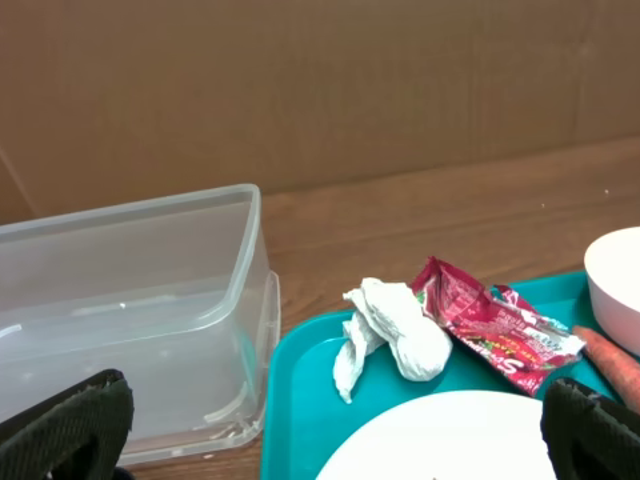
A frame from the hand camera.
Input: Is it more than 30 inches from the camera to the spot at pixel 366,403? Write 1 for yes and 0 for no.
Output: 0
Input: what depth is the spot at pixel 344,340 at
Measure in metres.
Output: Around 0.338 metres
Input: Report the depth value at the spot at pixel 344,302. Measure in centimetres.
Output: Around 38.6 centimetres
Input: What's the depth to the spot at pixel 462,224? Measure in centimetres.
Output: Around 46.4 centimetres
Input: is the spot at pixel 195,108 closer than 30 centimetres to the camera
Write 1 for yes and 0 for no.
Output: 0
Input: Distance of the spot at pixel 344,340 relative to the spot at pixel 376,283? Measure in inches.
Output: Around 2.6 inches
